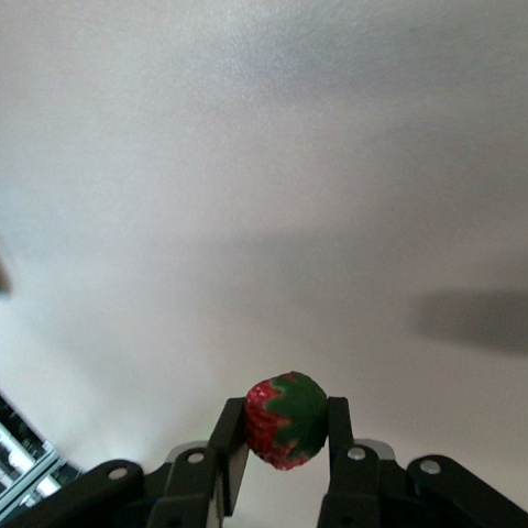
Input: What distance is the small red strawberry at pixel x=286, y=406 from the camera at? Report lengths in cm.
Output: 14
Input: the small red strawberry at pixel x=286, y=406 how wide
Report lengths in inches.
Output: 1
